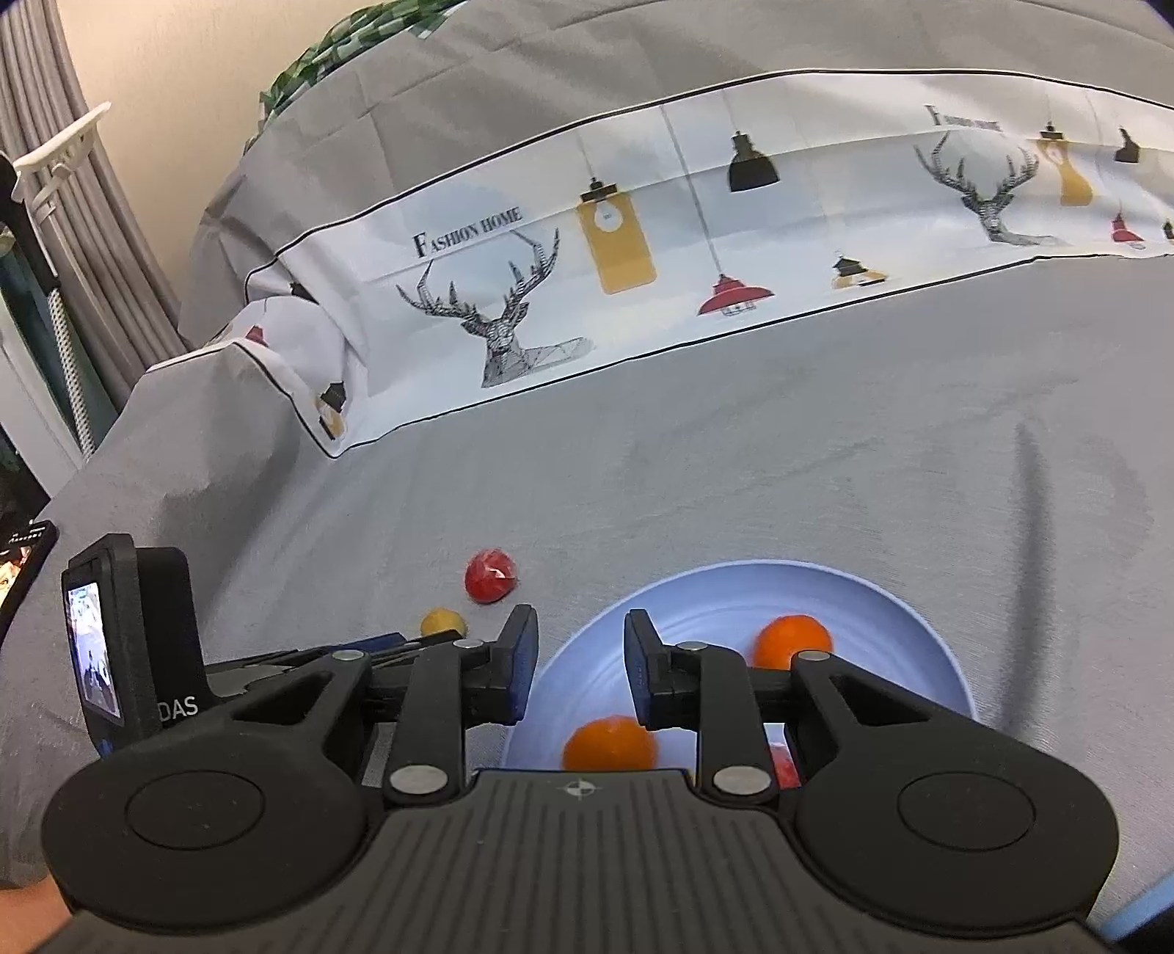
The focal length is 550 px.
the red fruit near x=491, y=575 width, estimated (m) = 0.03
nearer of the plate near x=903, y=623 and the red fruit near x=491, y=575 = plate
